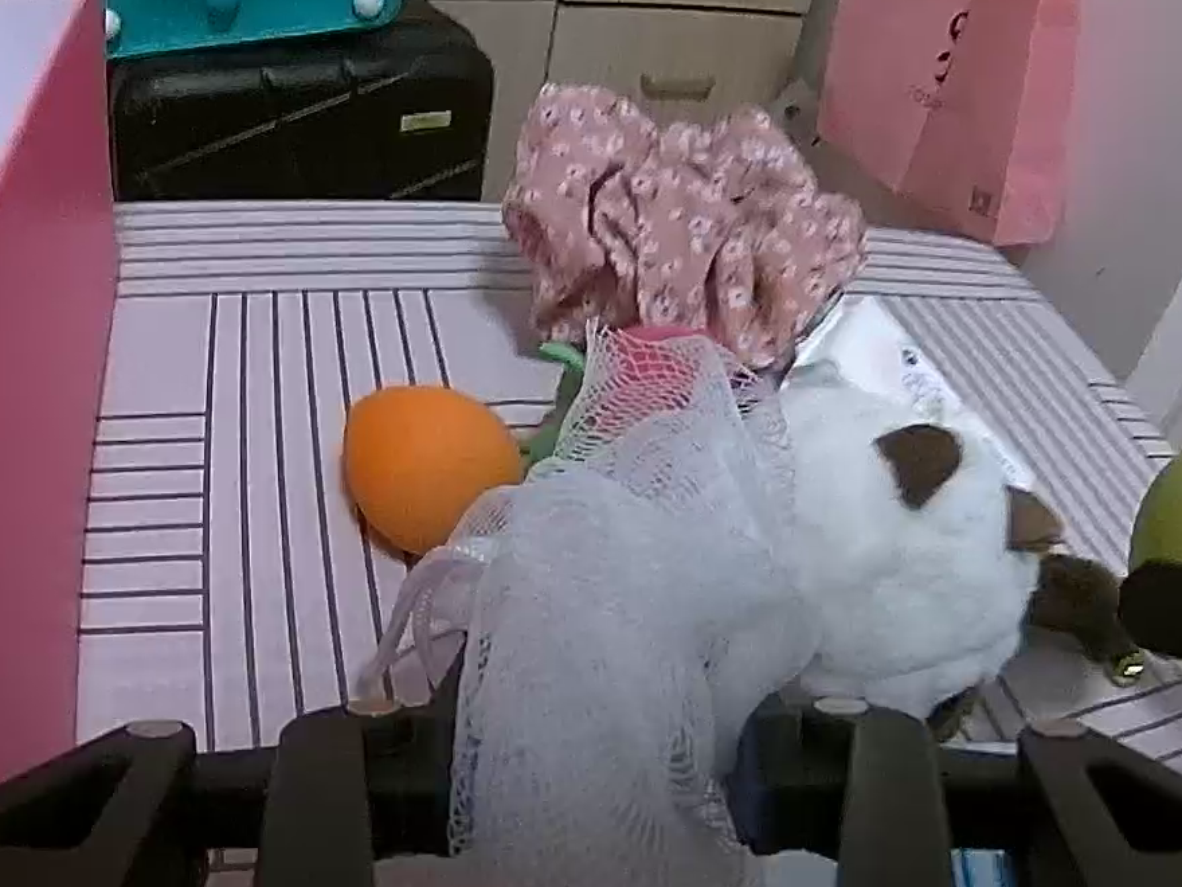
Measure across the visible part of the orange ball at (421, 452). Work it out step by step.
Actual span ≈ 3.9 cm
Opposite edges: (356, 507), (482, 403)
Apparent span = √((482 - 356)² + (507 - 403)²) = 163 px
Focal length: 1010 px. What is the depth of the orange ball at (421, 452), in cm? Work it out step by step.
Depth = focal length × actual span / apparent span = 1010 × 3.9 / 163 = 24.2 cm
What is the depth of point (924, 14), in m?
0.901
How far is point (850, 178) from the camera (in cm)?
112.1
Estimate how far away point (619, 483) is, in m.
0.140
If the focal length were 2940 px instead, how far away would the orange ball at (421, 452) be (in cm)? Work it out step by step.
Depth = focal length × actual span / apparent span = 2940 × 3.9 / 163 = 70.3 cm
